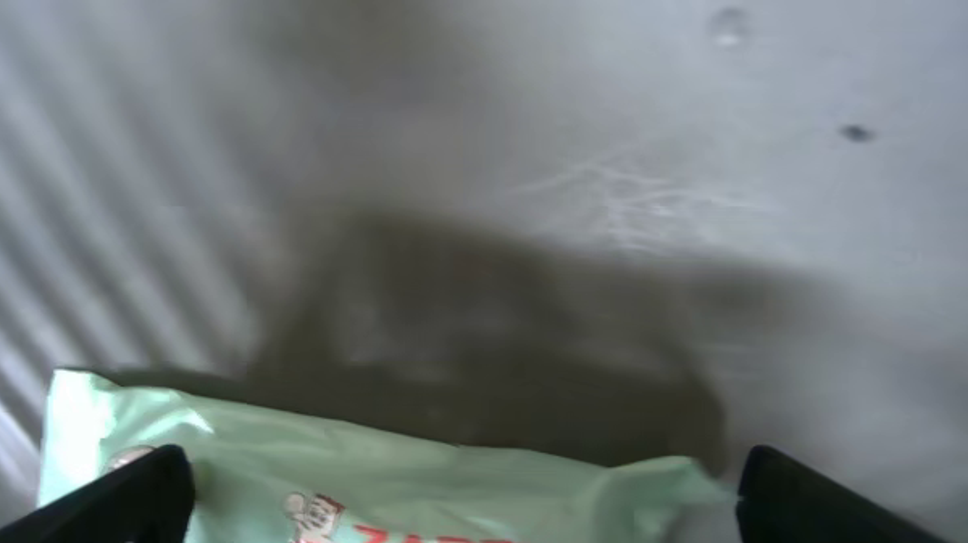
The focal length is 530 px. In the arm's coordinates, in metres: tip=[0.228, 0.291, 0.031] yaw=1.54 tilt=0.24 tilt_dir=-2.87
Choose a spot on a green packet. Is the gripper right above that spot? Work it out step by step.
Green packet: at (336, 500)
Where the gripper would land: (450, 476)
Gap right in the image: about -0.018 m
Gap up in the image: about -0.001 m
Image right, in the arm's axes = (cos(yaw), sin(yaw)) = (cos(1.54), sin(1.54)) = (0.031, 1.000)
Image up, in the arm's axes = (-sin(yaw), cos(yaw)) = (-1.000, 0.031)
Move = gap right * image right + gap up * image up = -0.018 * (0.031, 1.000) + (-0.001) * (-1.000, 0.031) = (0.000, -0.018) m
New position = tip + move = (0.228, 0.291) + (0.000, -0.018) = (0.228, 0.273) m
Length of the move = sqrt(0.000^2 + (-0.018)^2) = 0.018 m
Lined up (within 0.02 m)? 0.018 < 0.02, so yes
